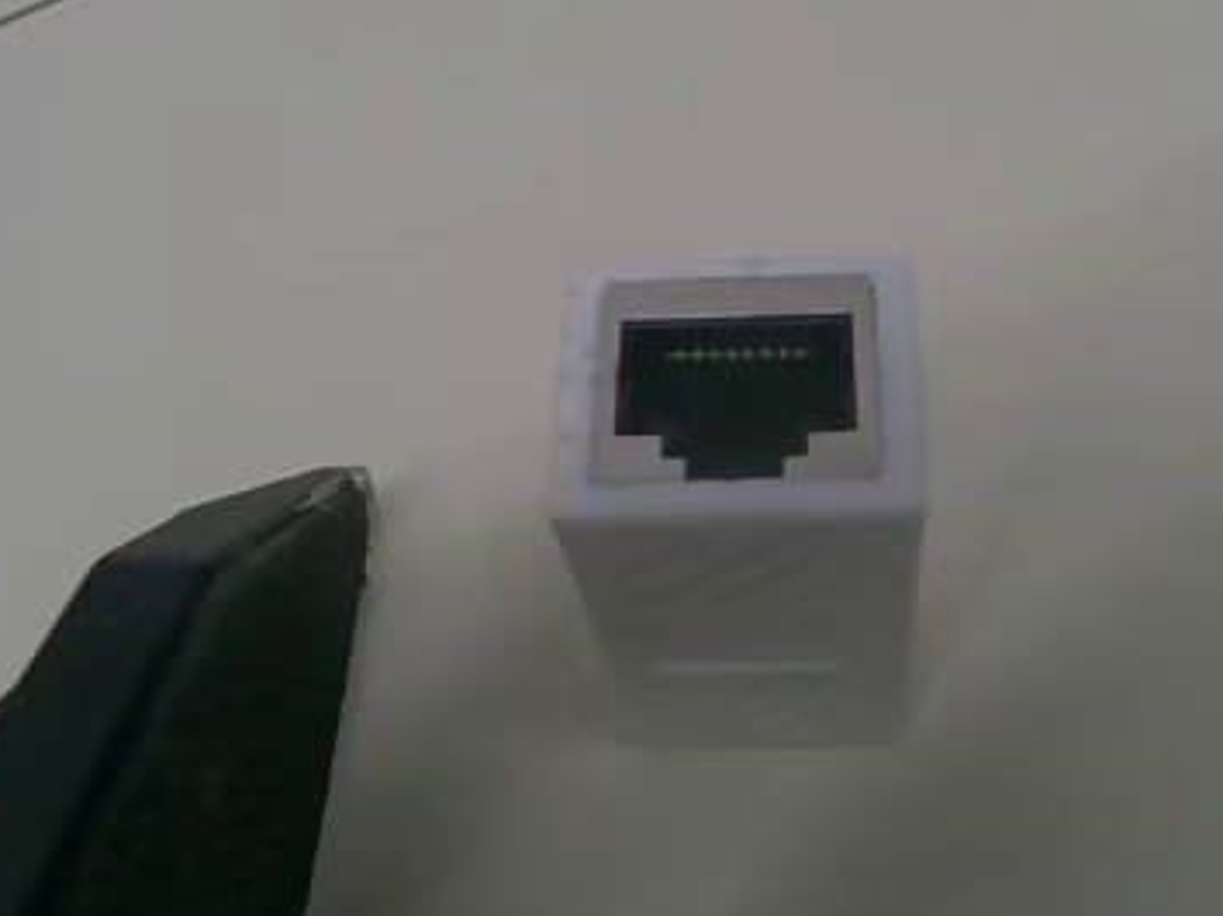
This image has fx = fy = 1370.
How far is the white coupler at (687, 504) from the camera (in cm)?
7.5
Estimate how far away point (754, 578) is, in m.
0.08
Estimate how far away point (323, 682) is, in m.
0.09
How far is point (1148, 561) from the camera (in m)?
0.10
